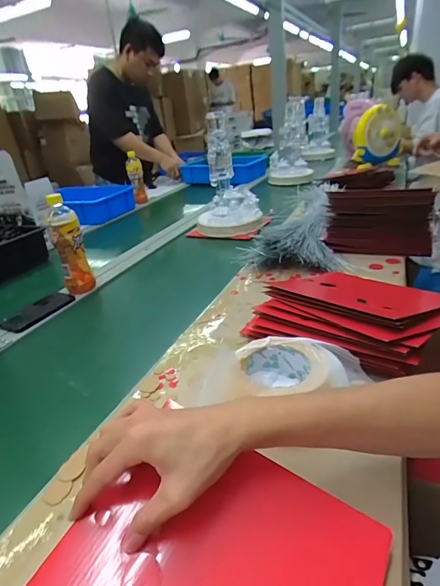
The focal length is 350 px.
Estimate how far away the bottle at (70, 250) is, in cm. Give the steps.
Edges: (54, 193), (83, 294)
Real span: about 23.0 cm
Span in the image = sqrt((83 - 54)^2 + (294 - 193)^2) = 105 px
Depth = focal length * real span / span in the image = 350 * 23.0 / 105 = 76.7 cm
